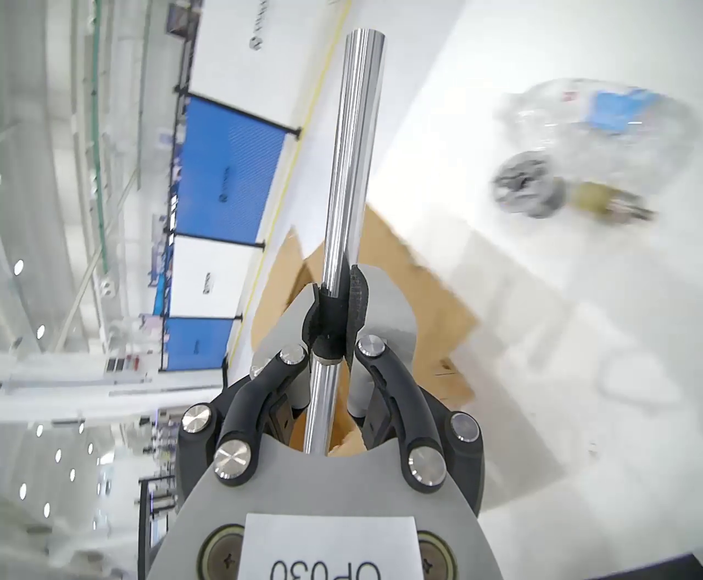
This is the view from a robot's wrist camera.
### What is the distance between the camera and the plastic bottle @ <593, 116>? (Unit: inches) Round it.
7 in

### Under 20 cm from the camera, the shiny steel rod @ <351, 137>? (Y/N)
Y

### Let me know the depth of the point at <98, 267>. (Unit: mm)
3736 mm

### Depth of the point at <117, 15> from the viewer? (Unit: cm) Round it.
238 cm

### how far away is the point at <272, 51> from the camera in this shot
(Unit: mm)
2261 mm

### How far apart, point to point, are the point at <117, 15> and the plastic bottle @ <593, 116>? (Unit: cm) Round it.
418 cm

